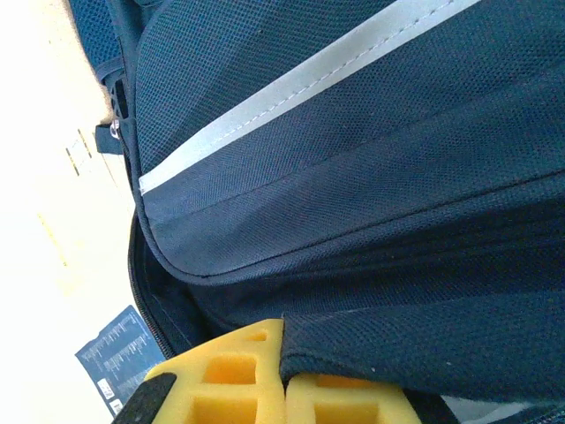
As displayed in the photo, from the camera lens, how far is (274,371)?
65 millimetres

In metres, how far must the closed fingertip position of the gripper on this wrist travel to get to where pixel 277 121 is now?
0.076

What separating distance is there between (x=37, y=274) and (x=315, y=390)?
55.8cm

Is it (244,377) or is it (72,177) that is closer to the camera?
(244,377)

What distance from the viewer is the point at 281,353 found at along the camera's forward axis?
0.071 meters

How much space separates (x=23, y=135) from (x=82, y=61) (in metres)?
0.171

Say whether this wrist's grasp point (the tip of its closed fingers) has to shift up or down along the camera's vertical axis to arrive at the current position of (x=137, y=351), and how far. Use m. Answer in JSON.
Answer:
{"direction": "down", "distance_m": 0.117}

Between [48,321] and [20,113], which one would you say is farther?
[48,321]

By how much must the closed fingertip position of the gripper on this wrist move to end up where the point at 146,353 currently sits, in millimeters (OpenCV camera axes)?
(-144, 117, 272)

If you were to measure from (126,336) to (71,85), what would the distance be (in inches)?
10.68

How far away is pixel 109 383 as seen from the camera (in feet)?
1.413

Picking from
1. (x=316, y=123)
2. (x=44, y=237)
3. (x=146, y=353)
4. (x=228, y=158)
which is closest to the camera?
(x=316, y=123)

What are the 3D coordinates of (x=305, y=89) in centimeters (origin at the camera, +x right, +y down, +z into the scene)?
(0.9, -4.3, 12.2)

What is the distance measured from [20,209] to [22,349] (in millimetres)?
285

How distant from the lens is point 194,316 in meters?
0.199

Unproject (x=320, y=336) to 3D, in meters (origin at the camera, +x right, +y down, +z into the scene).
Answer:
(0.008, 0.024, 0.068)

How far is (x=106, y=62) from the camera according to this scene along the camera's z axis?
0.745 feet

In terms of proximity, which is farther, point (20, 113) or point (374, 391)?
point (20, 113)

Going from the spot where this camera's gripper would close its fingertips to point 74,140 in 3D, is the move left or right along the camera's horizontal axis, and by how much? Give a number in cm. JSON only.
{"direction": "left", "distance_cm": 21.8}

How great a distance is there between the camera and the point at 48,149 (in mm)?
399

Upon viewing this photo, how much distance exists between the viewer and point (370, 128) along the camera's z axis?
11.6 centimetres

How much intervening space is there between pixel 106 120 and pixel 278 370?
33.0 centimetres

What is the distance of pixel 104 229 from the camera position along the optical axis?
1.185ft

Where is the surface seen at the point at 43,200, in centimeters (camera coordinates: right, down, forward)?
(-29.5, -1.5, 42.7)

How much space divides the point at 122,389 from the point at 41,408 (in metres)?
0.335

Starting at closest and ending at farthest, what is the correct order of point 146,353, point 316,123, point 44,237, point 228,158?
point 316,123 → point 228,158 → point 146,353 → point 44,237

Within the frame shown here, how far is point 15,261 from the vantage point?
1.725 feet
